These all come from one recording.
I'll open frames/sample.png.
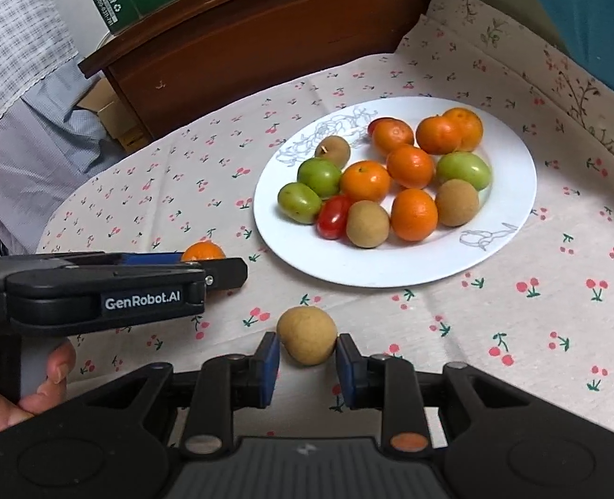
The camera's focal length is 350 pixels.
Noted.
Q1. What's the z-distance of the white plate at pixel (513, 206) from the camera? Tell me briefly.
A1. Around 7.1 in.

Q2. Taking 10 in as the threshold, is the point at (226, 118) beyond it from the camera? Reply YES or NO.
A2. YES

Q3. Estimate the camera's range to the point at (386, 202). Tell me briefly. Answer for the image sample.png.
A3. Roughly 9.0 in from the viewpoint.

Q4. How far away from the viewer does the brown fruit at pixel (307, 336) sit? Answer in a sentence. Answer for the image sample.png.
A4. It's 5.6 in away.

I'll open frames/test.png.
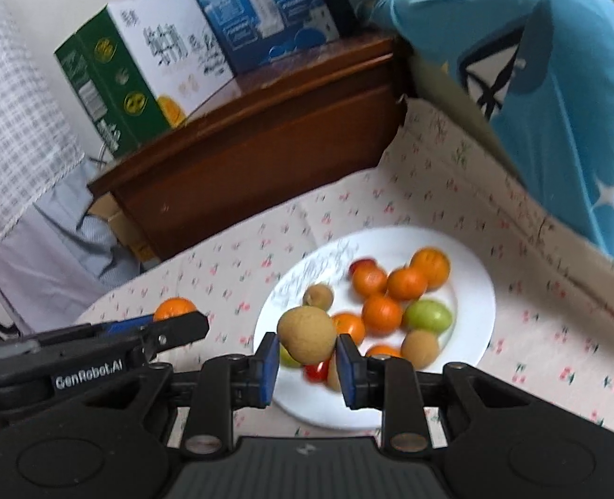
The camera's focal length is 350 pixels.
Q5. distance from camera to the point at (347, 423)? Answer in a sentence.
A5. It's about 8.3 in away.

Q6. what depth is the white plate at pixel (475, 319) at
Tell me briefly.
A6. 9.1 in or so.

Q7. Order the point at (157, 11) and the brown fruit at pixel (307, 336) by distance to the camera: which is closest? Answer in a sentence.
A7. The brown fruit at pixel (307, 336) is closer.

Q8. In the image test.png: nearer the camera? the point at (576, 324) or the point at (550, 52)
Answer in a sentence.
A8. The point at (550, 52) is in front.

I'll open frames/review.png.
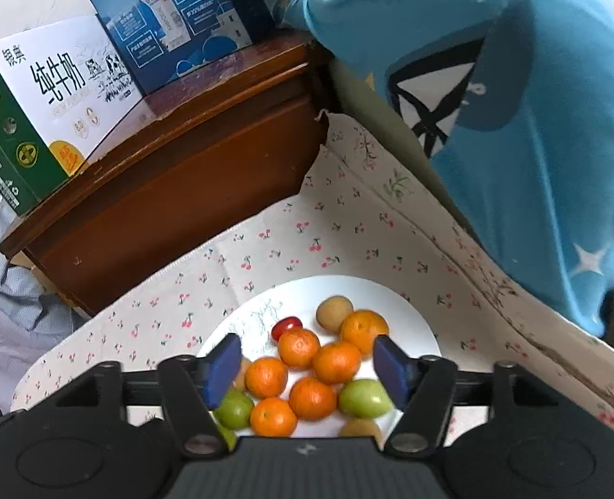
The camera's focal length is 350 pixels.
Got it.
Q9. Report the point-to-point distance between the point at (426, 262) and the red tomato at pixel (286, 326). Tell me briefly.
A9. 4.8 in or so.

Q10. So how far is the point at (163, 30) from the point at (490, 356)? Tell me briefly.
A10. 23.7 in or so.

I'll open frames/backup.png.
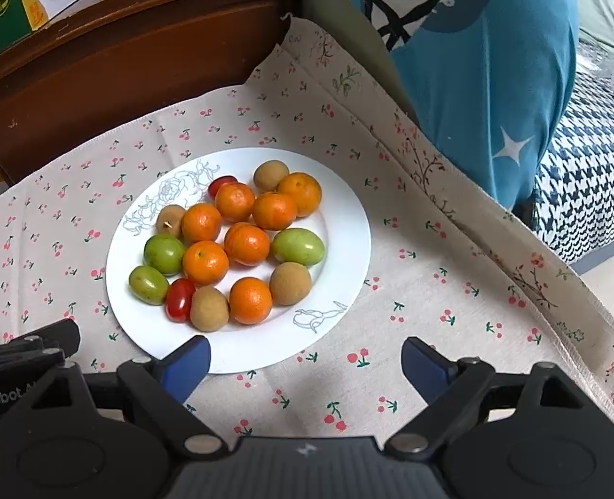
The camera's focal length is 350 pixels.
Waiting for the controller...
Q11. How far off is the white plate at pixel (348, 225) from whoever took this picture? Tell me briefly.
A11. 10.1 in, roughly.

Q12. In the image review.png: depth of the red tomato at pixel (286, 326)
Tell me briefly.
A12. Estimated at 10.5 in.

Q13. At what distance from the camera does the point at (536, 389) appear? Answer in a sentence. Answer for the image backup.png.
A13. Its depth is about 2.6 in.

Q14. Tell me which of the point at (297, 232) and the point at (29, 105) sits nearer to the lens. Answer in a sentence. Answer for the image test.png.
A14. That's the point at (297, 232).

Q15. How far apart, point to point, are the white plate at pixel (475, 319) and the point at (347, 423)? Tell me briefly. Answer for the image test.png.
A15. Just about 4.6 in.

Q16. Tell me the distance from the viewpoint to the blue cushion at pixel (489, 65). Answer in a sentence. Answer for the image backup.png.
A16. It's about 5.7 in away.

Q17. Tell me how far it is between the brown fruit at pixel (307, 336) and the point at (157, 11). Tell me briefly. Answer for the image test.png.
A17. About 20.5 in, straight-line.

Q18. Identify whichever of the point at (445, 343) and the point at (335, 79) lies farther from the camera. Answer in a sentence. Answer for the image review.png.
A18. I'd go with the point at (335, 79).

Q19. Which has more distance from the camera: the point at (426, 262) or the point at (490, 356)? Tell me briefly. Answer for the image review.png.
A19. Looks like the point at (426, 262).

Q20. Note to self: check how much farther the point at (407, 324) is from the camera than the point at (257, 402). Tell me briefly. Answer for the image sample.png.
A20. Around 3.0 in deeper.

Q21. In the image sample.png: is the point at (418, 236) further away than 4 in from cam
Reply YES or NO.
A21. YES

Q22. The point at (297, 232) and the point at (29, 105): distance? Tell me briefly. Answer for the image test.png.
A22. Just about 25.9 in.

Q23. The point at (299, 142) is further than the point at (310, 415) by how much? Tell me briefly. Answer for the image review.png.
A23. 6.8 in behind.

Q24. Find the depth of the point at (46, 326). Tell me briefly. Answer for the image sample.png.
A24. Depth: 3.6 in.

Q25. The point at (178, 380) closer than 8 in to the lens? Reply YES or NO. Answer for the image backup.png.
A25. YES

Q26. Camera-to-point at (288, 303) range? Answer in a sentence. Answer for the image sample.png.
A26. Its depth is about 8.1 in.

